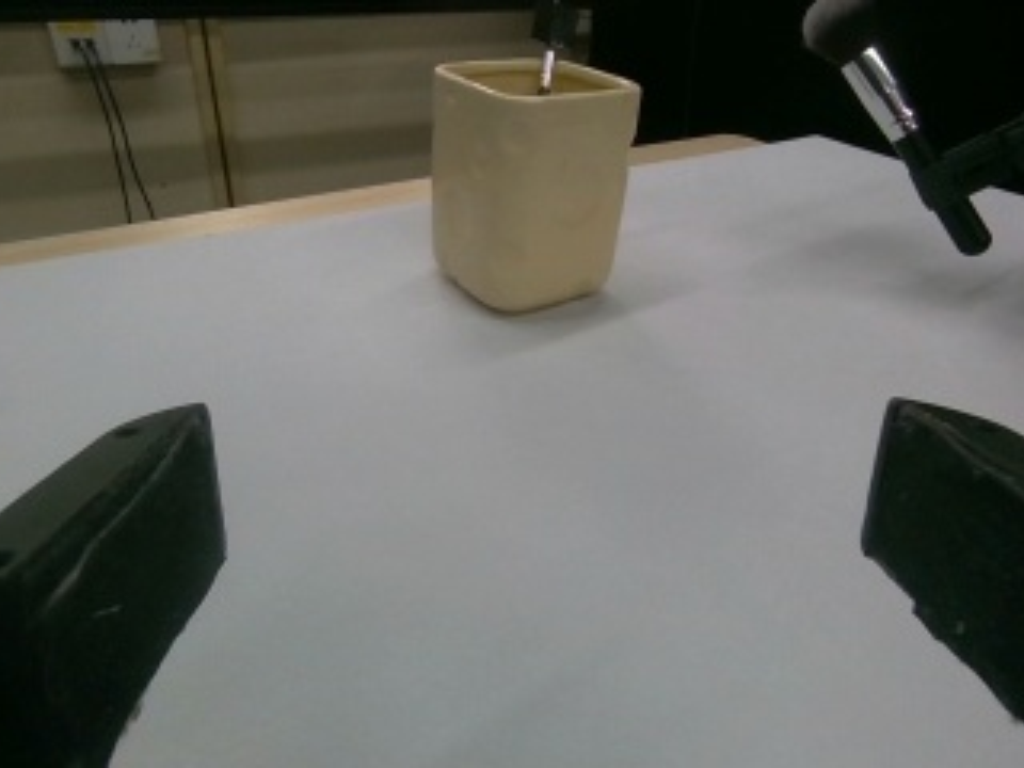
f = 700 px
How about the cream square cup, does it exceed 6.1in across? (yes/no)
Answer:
No
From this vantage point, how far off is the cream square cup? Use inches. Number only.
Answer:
12.0
